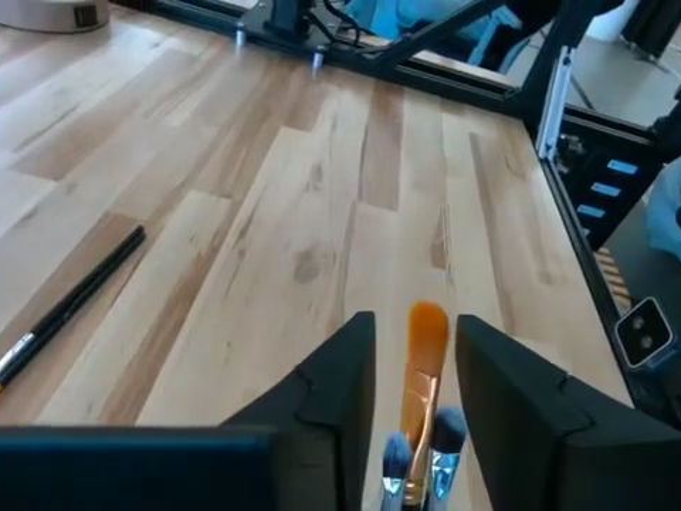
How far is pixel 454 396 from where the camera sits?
0.295m

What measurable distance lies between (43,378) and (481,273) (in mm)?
318

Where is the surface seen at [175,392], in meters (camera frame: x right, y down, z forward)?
(-0.091, 0.076, 0.260)

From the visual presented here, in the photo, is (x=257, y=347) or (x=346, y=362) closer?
(x=346, y=362)

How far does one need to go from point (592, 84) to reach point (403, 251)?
13.176 ft

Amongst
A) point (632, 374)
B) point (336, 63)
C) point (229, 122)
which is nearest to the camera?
point (632, 374)

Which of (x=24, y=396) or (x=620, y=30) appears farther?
(x=620, y=30)

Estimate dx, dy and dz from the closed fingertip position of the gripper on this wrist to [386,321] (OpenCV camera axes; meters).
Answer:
(0.016, 0.028, 0.222)

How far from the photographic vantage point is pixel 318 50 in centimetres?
64.1

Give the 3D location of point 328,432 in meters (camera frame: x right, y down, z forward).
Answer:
(-0.001, 0.022, 0.057)

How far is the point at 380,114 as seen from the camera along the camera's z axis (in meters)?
0.579

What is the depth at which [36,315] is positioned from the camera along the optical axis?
0.910ft

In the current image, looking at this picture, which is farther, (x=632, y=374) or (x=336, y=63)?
(x=336, y=63)

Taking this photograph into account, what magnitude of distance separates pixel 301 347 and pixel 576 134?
1.917 ft

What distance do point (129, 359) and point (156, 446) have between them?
10.23 inches

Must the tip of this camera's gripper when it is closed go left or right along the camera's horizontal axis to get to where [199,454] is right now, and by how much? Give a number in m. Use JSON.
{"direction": "left", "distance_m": 0.028}

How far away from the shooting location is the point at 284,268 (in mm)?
347

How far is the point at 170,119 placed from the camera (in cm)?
46.2

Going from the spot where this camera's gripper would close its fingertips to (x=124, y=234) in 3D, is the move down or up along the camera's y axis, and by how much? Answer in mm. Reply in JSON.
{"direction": "up", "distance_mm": 34}

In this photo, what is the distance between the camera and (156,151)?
1.376 ft

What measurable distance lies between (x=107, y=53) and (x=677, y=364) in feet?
2.059

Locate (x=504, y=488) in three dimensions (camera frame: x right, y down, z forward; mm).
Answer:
(27, 39, 74)

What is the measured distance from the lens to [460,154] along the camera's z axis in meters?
0.549

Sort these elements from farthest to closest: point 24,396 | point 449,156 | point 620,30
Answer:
1. point 620,30
2. point 449,156
3. point 24,396

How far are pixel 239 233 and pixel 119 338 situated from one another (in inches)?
4.76

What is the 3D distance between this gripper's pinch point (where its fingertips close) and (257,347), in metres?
0.200

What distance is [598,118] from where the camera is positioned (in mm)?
690
